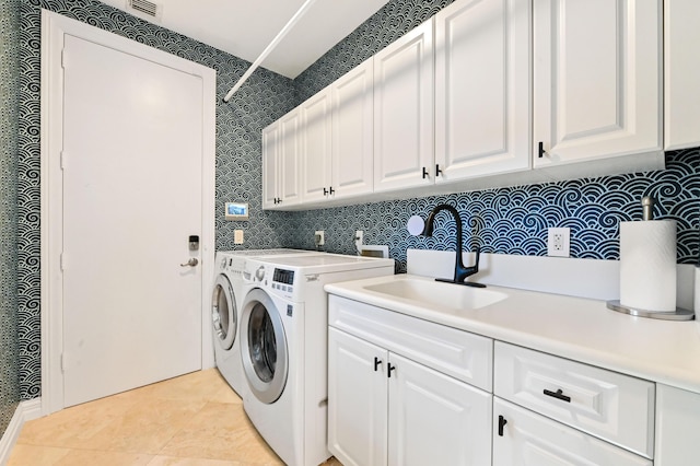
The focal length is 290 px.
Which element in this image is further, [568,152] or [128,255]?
[128,255]

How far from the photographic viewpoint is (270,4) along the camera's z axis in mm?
2045

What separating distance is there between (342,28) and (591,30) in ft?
6.12

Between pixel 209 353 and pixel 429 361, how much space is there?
2172 millimetres

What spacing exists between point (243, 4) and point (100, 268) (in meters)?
2.09

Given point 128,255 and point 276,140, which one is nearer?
point 128,255

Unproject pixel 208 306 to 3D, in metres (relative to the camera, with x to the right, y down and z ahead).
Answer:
(-1.21, 0.63, 2.49)

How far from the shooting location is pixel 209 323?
251 cm

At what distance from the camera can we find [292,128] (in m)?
2.38

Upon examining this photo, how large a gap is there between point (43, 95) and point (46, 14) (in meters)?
0.51

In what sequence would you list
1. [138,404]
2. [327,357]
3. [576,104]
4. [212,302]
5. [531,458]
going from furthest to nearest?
[212,302]
[138,404]
[327,357]
[576,104]
[531,458]

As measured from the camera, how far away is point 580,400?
0.70 m

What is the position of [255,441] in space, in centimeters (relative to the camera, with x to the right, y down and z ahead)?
(-53, 117, 164)

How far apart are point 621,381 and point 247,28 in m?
2.90

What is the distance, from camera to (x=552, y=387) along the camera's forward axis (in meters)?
0.74

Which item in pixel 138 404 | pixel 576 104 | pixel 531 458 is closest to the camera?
pixel 531 458

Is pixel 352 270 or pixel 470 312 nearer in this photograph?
pixel 470 312

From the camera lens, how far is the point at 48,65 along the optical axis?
184cm

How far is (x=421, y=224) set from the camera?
70.4 inches

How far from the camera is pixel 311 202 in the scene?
7.32ft

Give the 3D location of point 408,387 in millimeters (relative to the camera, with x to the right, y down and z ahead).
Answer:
(218, 576, 1089)

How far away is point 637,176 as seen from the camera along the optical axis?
1101 millimetres

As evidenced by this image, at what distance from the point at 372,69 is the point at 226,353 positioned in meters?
2.17
